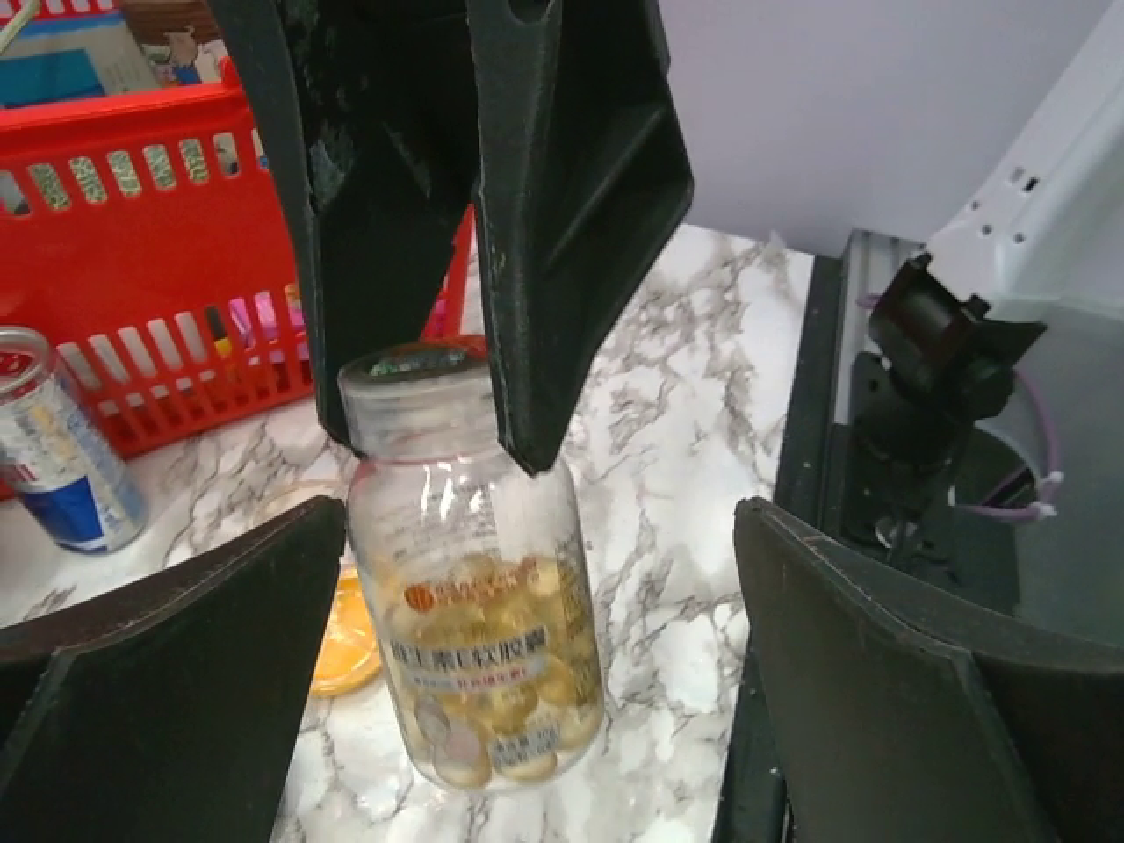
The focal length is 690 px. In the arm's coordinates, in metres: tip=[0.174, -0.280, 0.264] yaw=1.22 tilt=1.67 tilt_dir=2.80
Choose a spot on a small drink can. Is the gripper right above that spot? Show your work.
Small drink can: pixel (67, 475)
Spot straight below the gripper: (537, 516)
Gap right in the picture ≈ -0.249 m
Gap up in the picture ≈ 0.146 m
Picture right, in the arm's axes = (cos(yaw), sin(yaw)) = (cos(1.22), sin(1.22)) = (0.344, 0.939)
Picture up, in the arm's axes = (-sin(yaw), cos(yaw)) = (-0.939, 0.344)
Move = gap right * picture right + gap up * picture up = -0.249 * (0.344, 0.939) + 0.146 * (-0.939, 0.344) = (-0.223, -0.184) m
Target = tip + move = (0.174, -0.280) + (-0.223, -0.184) = (-0.049, -0.464) m
Length of the move = sqrt((-0.223)^2 + (-0.184)^2) = 0.289 m
Lined up (within 0.02 m)? 0.289 >= 0.02, so no
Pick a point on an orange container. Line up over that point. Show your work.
Orange container: pixel (146, 237)
Spot straight below the gripper: (537, 516)
Gap right in the picture ≈ -0.208 m
Gap up in the picture ≈ 0.227 m
Picture right, in the arm's axes = (cos(yaw), sin(yaw)) = (cos(1.22), sin(1.22)) = (0.344, 0.939)
Picture up, in the arm's axes = (-sin(yaw), cos(yaw)) = (-0.939, 0.344)
Move = gap right * picture right + gap up * picture up = -0.208 * (0.344, 0.939) + 0.227 * (-0.939, 0.344) = (-0.285, -0.117) m
Target = tip + move = (0.174, -0.280) + (-0.285, -0.117) = (-0.111, -0.397) m
Length of the move = sqrt((-0.285)^2 + (-0.117)^2) = 0.308 m
Lined up already (within 0.02 m)? 0.308 >= 0.02, so no
